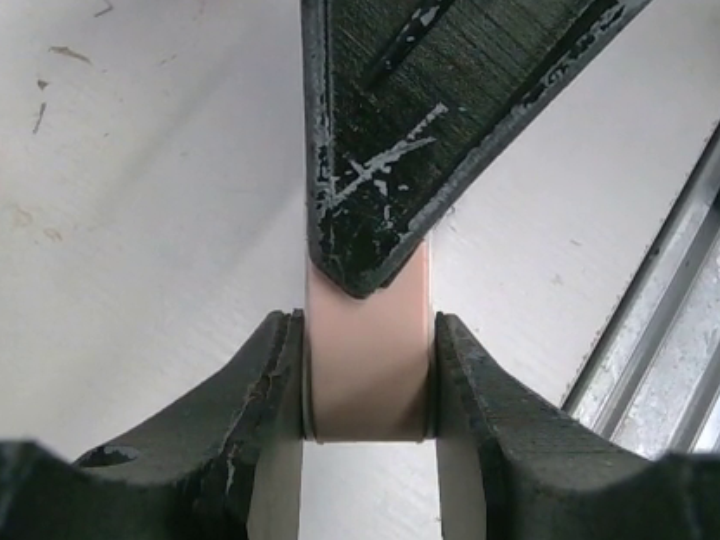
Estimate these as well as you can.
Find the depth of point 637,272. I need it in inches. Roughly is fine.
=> Around 11 in
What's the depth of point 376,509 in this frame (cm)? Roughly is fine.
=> Around 24 cm
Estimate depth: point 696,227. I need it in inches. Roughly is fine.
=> Around 11 in
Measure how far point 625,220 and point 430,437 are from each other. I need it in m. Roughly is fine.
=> Around 0.19 m
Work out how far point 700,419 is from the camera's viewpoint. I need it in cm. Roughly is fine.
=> Around 27 cm
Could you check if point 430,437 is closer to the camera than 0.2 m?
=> Yes
